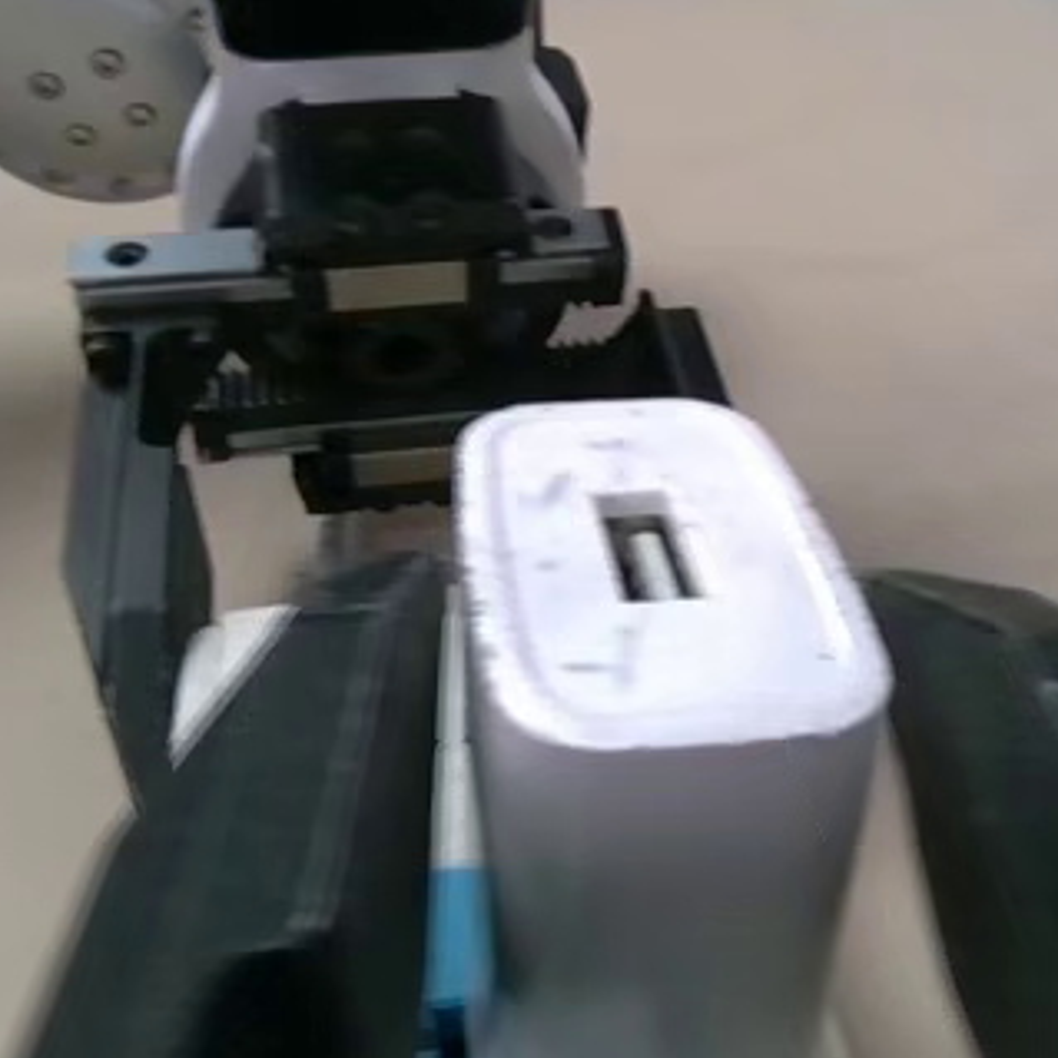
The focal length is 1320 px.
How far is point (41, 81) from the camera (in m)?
0.242
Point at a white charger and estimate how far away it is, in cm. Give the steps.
Position in the image: (678, 664)
Opposite edges: (483, 815), (864, 800)
Span in the image = √((864 − 483)² + (815 − 800)²) = 381 px
Actual span ≈ 2.3 cm
Distance from the camera = focal length × actual span / span in the image = 1320 × 2.3 / 381 = 8.0 cm
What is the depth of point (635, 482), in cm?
9.7
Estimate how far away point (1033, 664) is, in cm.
7.9
